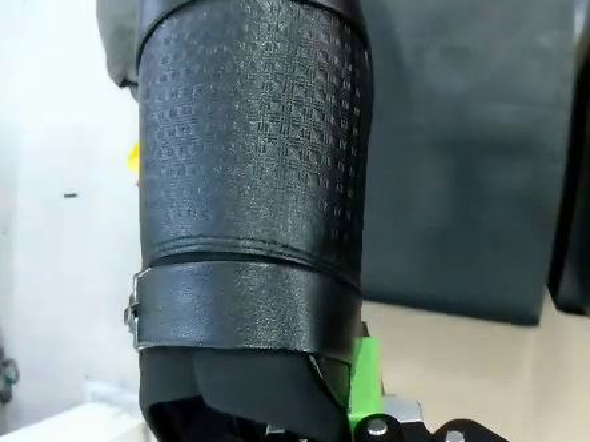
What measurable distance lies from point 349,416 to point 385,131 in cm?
23.0

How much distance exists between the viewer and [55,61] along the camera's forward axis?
187.7 centimetres

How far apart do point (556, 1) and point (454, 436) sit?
26.2cm

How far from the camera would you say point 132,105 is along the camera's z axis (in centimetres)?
169.1

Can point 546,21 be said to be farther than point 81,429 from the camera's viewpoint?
No

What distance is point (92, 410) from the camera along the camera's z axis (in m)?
1.681

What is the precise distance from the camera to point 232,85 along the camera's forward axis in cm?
11.1

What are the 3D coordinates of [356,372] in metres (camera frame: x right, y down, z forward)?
(0.016, 0.041, 0.125)

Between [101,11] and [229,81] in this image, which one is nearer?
[229,81]

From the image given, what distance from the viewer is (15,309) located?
198.4 cm

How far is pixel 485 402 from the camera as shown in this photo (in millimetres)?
360

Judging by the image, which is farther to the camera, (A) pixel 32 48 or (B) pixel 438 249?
(A) pixel 32 48

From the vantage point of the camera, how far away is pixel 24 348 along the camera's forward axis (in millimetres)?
1970

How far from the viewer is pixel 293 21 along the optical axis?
11.4 centimetres

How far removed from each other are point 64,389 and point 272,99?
85.18 inches

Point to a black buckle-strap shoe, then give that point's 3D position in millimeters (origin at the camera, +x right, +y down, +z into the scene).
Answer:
[249,151], at (-11, -16, 110)

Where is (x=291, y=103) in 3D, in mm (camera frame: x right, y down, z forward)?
(-1, -28, 113)

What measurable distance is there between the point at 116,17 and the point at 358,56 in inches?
29.46
